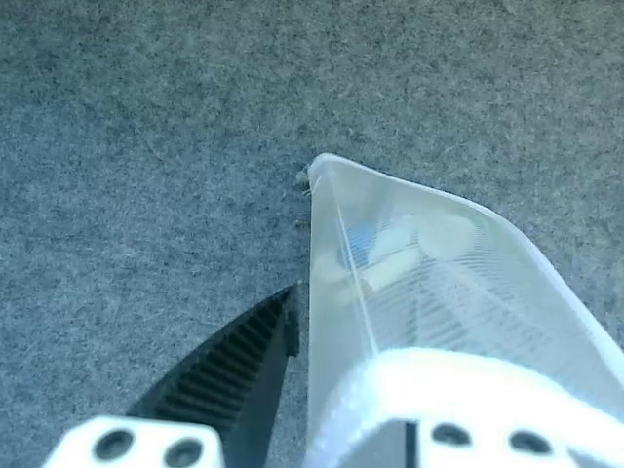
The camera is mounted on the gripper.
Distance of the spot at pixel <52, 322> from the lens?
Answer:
0.271 m
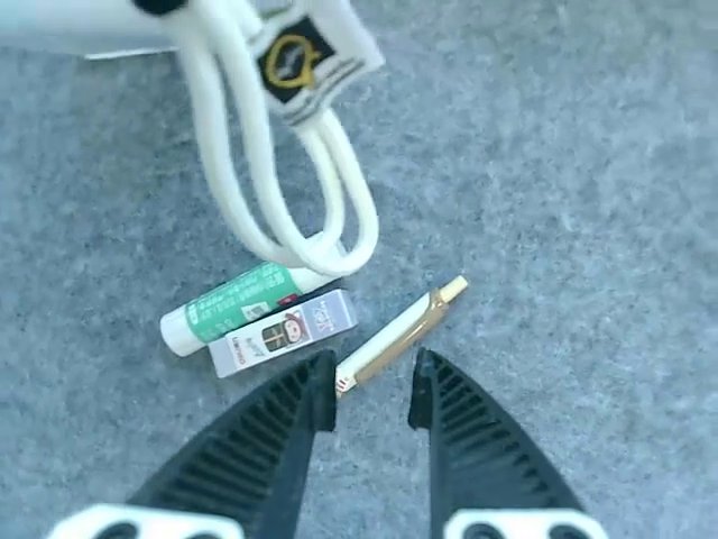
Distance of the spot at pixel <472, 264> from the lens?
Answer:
0.210 m
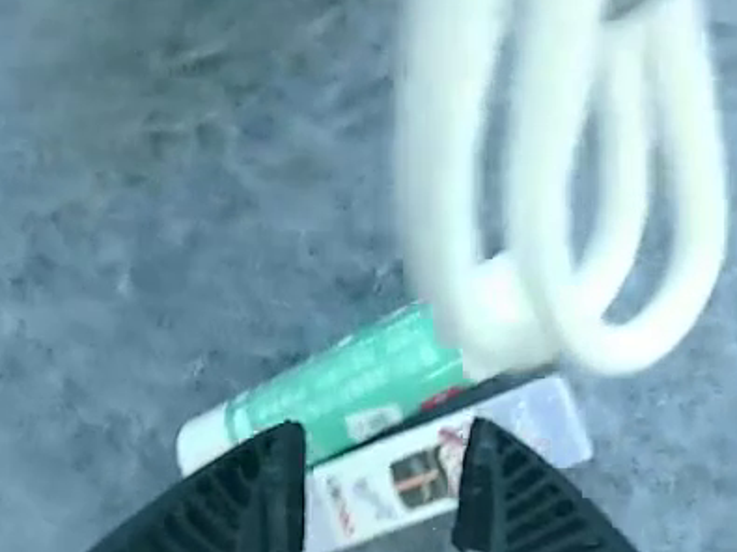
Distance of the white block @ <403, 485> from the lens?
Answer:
0.161 m
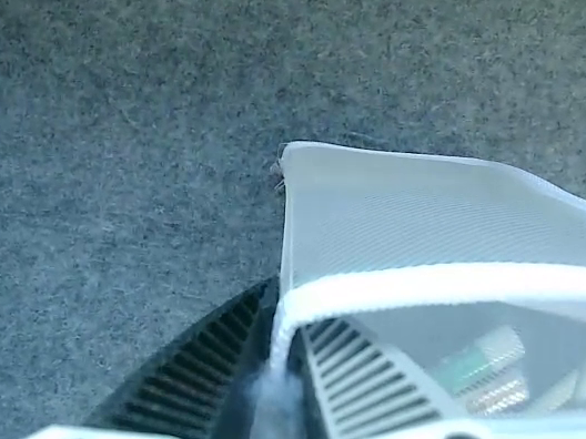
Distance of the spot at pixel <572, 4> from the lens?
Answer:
0.310 m
